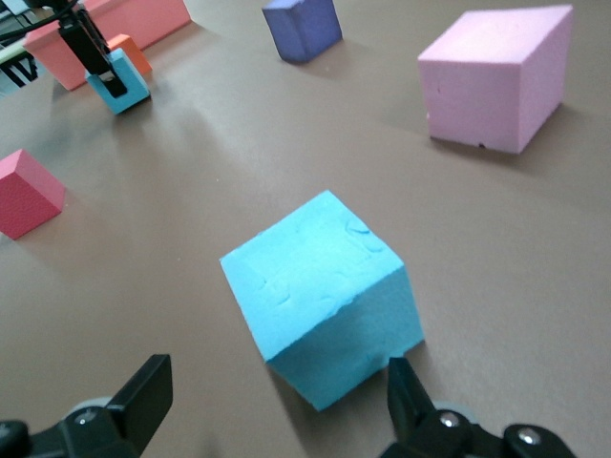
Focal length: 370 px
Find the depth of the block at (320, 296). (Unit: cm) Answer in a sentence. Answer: The z-distance from the camera to the block at (320, 296) is 13.9 cm.
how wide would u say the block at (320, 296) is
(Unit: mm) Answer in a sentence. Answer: The true width of the block at (320, 296) is 62 mm.
